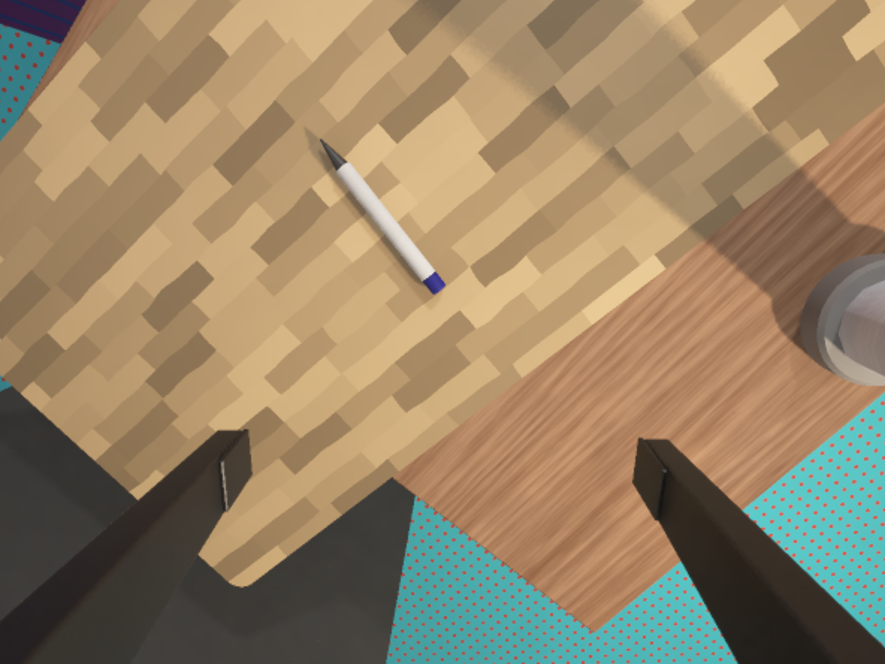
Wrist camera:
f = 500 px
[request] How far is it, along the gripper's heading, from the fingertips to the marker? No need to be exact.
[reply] 22 centimeters.
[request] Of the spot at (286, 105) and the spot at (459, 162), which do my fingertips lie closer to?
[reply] The spot at (459, 162).
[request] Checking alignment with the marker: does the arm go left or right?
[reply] Left.
